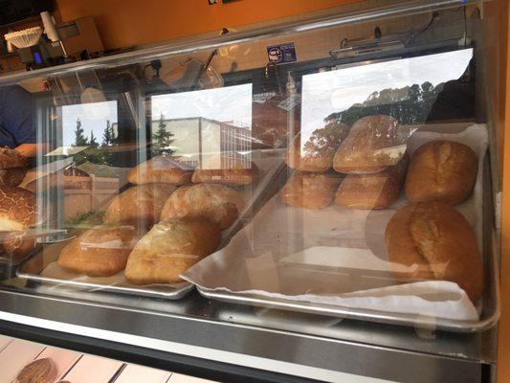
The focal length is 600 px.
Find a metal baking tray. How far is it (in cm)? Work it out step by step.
Pixel: (404, 319)
Opposite edges: (200, 293), (496, 273)
Size in the image = sqrt((496 - 200)^2 + (293 - 273)^2) = 297 px
Physical size ≈ 42.1 cm
Depth = focal length * physical size / size in the image = 600 * 42.1 / 297 = 85.1 cm
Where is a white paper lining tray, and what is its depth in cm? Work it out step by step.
Pixel: (347, 283)
Opposite edges: (184, 275), (494, 258)
Size in the image = sqrt((494 - 184)^2 + (275 - 258)^2) = 310 px
Physical size ≈ 50.7 cm
Depth = focal length * physical size / size in the image = 600 * 50.7 / 310 = 98.1 cm
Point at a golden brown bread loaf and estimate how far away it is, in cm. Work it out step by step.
Pixel: (435, 246)
Opposite edges: (393, 215), (482, 279)
Size in the image = sqrt((482 - 393)^2 + (279 - 215)^2) = 110 px
Physical size ≈ 16.6 cm
Depth = focal length * physical size / size in the image = 600 * 16.6 / 110 = 90.5 cm
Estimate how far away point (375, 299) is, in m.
0.85
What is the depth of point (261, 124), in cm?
136.4
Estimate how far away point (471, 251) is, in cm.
88.2
